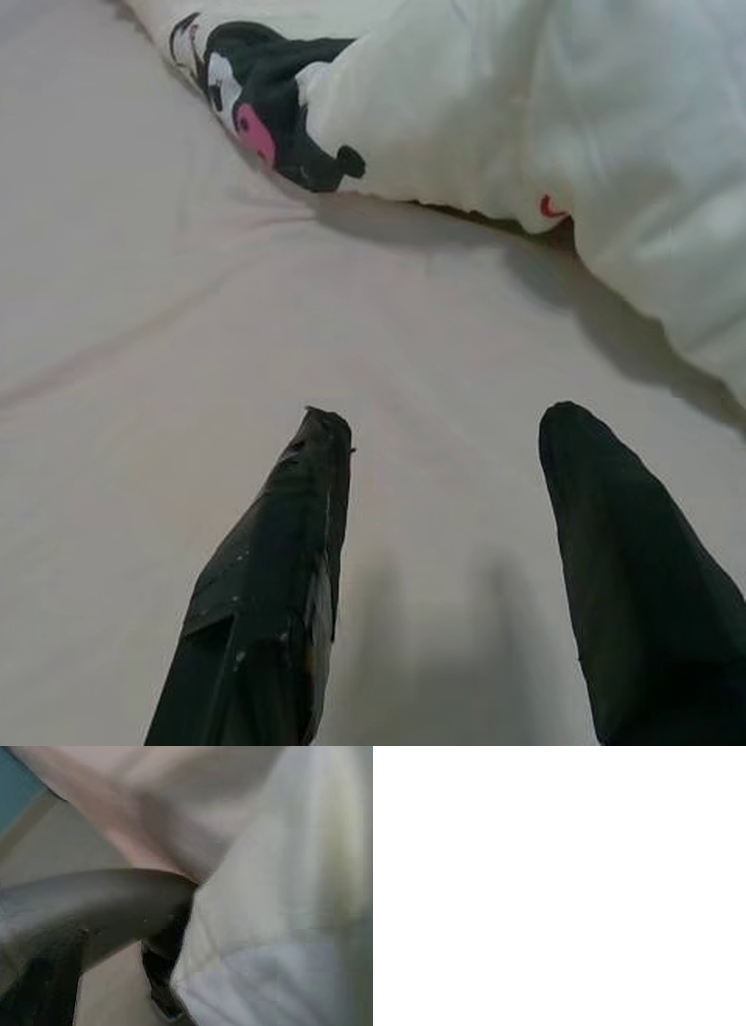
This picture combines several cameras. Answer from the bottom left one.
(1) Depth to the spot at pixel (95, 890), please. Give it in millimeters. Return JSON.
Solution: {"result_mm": 276}
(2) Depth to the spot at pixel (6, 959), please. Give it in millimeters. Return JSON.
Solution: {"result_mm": 251}
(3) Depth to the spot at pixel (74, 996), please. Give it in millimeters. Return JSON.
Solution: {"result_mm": 90}
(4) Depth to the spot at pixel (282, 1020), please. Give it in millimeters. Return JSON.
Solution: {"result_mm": 88}
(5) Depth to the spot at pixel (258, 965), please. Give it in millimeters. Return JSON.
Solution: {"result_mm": 88}
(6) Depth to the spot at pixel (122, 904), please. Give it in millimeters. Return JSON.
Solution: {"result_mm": 285}
